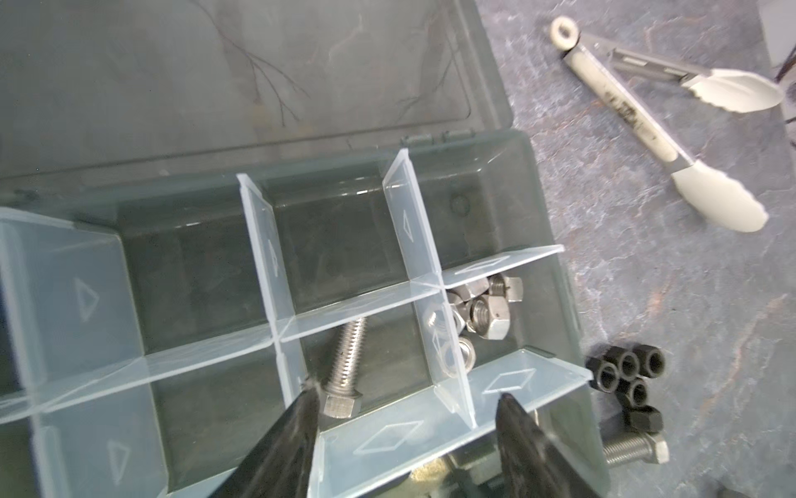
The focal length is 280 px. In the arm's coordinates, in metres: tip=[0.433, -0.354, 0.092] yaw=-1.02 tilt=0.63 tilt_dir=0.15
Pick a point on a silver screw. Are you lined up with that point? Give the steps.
Silver screw: pixel (345, 366)
Where the gripper would land if it went straight down: (368, 349)
Gap right in the image ≈ -0.014 m
Gap up in the image ≈ -0.004 m
Image right, in the arm's axes = (cos(yaw), sin(yaw)) = (cos(-1.02), sin(-1.02)) = (0.523, -0.852)
Image up, in the arm's axes = (-sin(yaw), cos(yaw)) = (0.852, 0.523)
Move = gap right × image right + gap up × image up = -0.014 × (0.523, -0.852) + (-0.004) × (0.852, 0.523) = (-0.011, 0.010) m
Target = tip + move = (0.433, -0.354) + (-0.011, 0.010) = (0.422, -0.344) m
Distance to move = √((-0.011)² + 0.010²) = 0.015 m
Lined up (within 0.02 m)? 0.015 < 0.02, so yes
